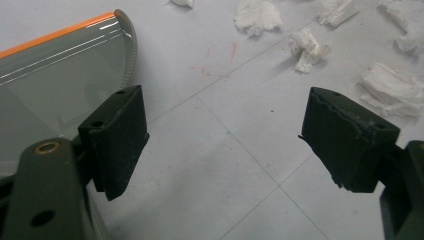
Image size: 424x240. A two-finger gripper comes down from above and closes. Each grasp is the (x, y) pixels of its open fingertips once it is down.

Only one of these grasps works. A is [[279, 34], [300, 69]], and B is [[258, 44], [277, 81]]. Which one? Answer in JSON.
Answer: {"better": "A", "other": "misses"}

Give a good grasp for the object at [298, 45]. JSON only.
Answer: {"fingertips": [[270, 43], [342, 54]]}

